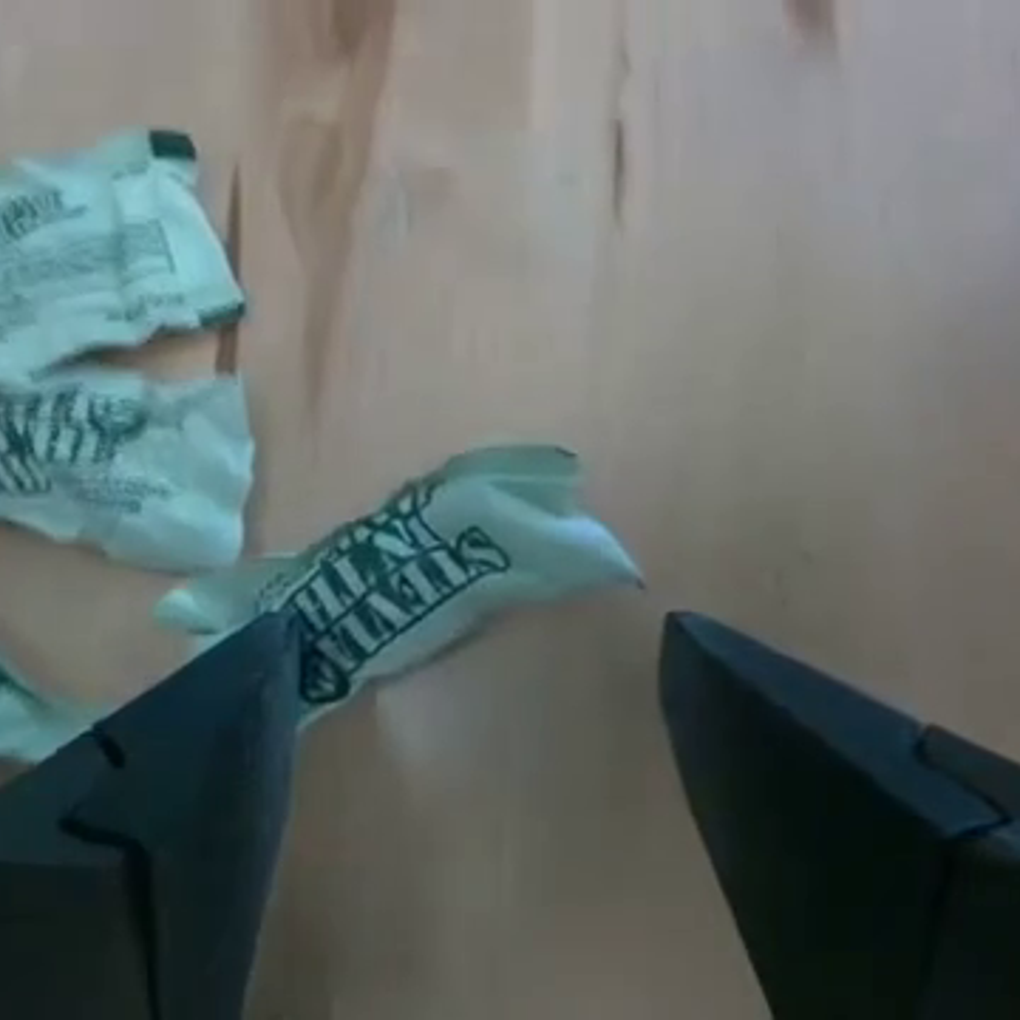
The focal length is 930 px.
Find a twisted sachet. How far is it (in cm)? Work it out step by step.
Location: (420, 568)
Edge pixels: (367, 513), (430, 659)
Size in the image = √((430 − 367)² + (659 − 513)²) = 159 px
True size ≈ 1.9 cm
Depth = focal length × true size / size in the image = 930 × 1.9 / 159 = 11.1 cm
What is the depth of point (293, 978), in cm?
10.7
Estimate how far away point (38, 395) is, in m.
0.121
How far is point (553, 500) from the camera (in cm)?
10.6
